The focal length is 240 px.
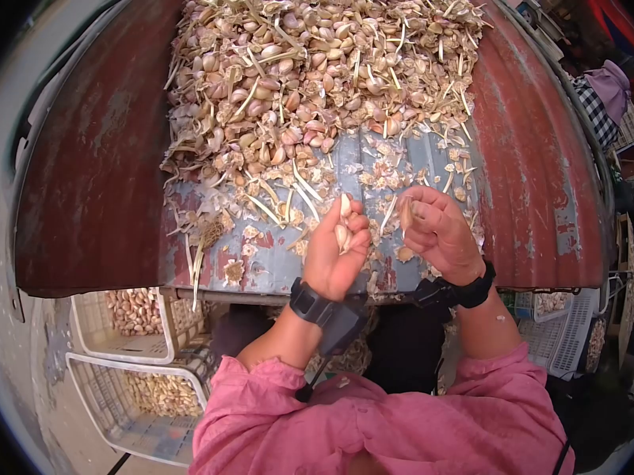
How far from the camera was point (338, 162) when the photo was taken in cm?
39.5

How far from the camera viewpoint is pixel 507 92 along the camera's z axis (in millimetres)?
286

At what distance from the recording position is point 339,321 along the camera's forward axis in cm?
24.9

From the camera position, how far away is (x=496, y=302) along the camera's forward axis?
23.3 centimetres

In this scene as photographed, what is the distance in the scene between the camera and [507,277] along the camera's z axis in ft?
1.038

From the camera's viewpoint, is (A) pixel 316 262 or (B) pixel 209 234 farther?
(B) pixel 209 234

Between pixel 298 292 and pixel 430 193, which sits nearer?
pixel 430 193

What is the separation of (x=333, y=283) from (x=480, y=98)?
19.11 inches

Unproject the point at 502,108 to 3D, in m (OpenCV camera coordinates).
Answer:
(0.346, -0.247, 0.311)

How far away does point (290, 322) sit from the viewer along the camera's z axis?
273 mm

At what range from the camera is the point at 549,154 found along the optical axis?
22.0 cm

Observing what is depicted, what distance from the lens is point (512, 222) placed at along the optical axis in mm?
317

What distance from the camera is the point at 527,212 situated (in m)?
0.283

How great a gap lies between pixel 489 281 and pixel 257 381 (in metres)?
0.302

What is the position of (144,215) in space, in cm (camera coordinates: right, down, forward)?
(-25.9, -3.3, 29.8)

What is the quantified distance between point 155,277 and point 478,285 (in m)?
0.451

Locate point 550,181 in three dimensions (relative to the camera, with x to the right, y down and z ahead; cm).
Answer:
(34.1, -8.4, 22.6)

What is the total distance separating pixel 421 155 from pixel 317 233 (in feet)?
0.949

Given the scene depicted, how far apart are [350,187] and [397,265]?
0.147m

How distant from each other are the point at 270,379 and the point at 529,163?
496 millimetres
